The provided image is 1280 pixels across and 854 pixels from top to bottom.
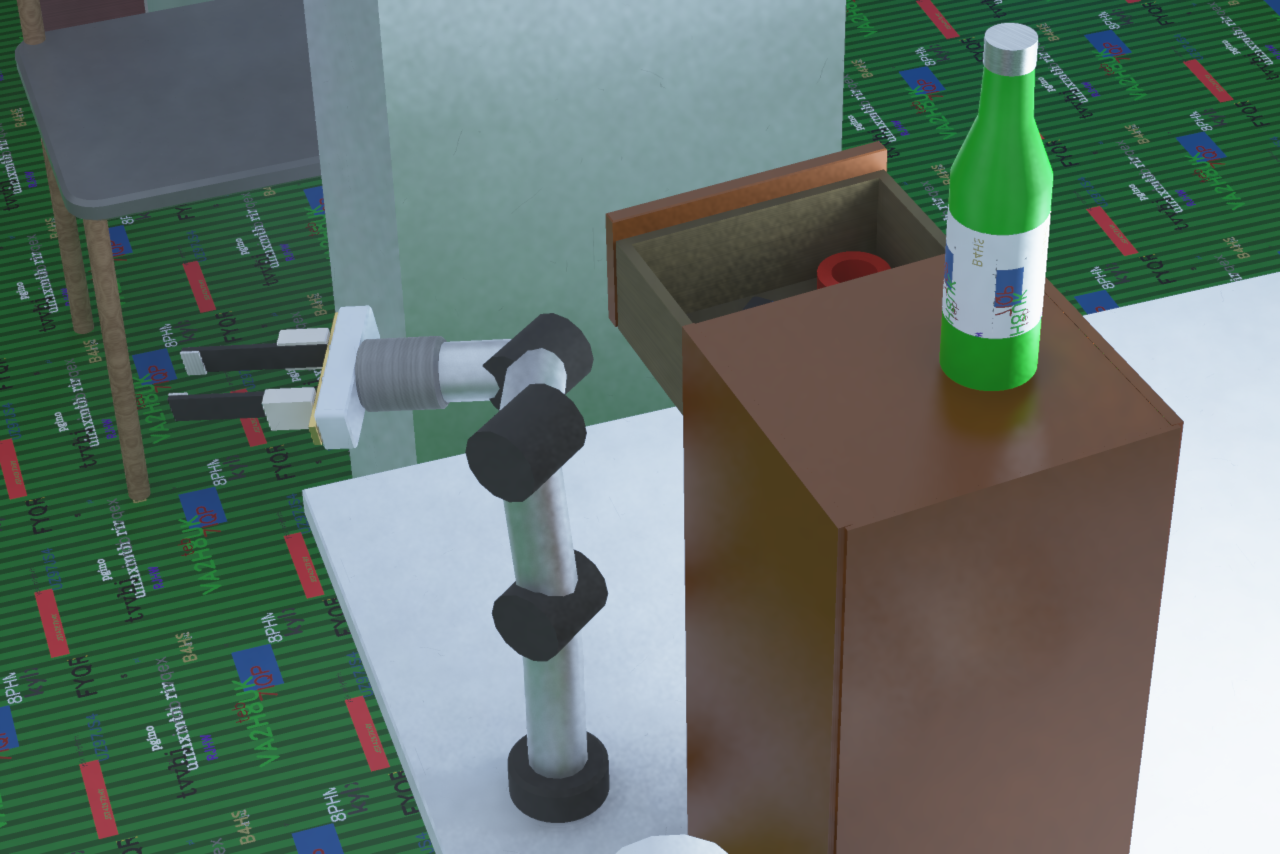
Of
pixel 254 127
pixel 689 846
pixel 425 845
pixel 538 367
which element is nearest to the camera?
pixel 689 846

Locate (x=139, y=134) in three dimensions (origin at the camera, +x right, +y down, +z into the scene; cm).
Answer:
(-61.0, -35.6, 354.4)

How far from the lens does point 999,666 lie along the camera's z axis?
179.6 centimetres

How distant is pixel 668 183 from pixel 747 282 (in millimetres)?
1046

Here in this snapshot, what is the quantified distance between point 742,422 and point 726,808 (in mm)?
357

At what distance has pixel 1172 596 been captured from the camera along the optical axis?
2378 millimetres

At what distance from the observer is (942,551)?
1.713 metres

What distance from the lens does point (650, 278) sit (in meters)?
1.912

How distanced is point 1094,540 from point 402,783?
1679 millimetres

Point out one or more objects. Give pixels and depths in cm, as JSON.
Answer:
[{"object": "bottle", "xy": [998, 226], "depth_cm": 169.3}]

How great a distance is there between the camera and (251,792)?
3309mm

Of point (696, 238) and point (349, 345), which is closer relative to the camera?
point (696, 238)

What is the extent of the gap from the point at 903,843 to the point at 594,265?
1.308m

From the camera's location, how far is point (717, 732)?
1.980 m

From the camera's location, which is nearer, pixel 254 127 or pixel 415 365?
pixel 415 365

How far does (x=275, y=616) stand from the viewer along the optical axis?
354.1cm

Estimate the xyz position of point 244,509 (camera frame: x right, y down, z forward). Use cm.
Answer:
(-50.3, 10.5, 370.0)

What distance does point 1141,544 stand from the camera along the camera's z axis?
178.5cm
